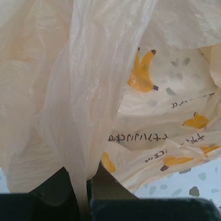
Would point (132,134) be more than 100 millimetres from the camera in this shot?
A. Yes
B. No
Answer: A
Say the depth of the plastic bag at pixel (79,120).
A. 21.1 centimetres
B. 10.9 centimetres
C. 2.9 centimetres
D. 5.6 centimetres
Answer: B
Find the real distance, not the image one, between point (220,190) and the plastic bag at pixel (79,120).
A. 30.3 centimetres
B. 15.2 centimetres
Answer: A
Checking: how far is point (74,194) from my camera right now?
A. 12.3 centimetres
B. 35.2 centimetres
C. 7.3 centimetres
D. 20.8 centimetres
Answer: C
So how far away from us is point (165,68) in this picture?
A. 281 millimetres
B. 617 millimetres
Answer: A
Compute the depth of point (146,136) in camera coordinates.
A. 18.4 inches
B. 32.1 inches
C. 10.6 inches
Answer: C
